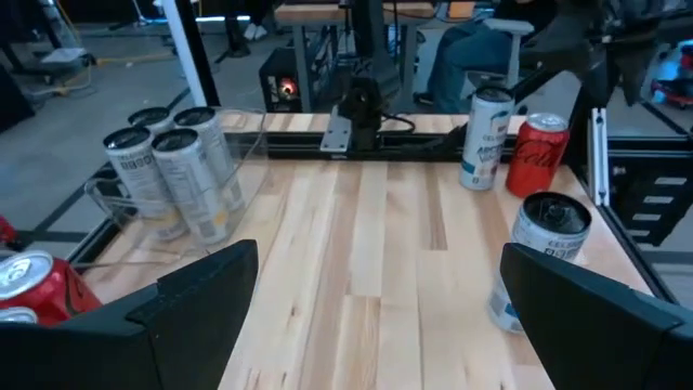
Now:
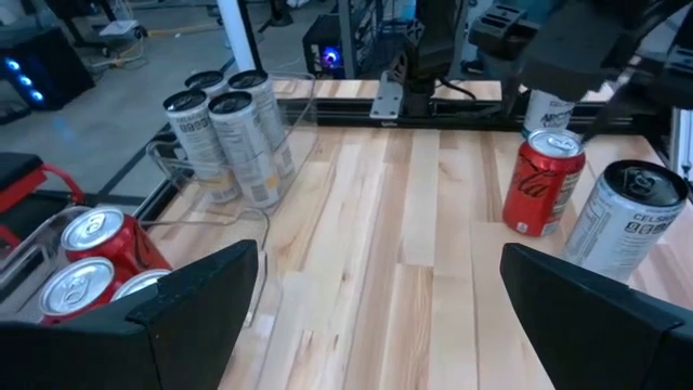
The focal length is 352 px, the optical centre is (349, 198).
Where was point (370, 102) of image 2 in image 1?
[321, 135]
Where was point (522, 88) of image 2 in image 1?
[461, 121]
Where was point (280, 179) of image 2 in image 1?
[229, 214]
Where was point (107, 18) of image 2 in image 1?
[51, 46]
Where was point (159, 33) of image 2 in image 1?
[110, 61]
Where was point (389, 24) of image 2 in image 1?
[343, 57]
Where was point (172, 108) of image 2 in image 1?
[113, 146]
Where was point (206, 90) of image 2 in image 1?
[150, 127]
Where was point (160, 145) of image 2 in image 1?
[101, 183]
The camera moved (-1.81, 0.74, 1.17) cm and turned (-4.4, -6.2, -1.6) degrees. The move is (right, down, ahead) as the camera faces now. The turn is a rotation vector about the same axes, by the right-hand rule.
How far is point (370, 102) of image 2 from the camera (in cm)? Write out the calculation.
Match in image 1: (321, 135)
Lens distortion: small
With the camera's turn undone = (321, 135) rotated by (4.4, 6.2, 1.6) degrees = (361, 107)
Parallax in x = 361 - 370 = -9 px, too small to triangulate
Estimated depth ≈ 67.8 cm
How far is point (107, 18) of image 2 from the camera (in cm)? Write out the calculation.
Match in image 1: (51, 46)
Lens distortion: small
With the camera's turn undone = (51, 46) rotated by (4.4, 6.2, 1.6) degrees = (106, 19)
Parallax in x = 106 - 107 = -1 px, too small to triangulate
Estimated depth ≈ 390.3 cm
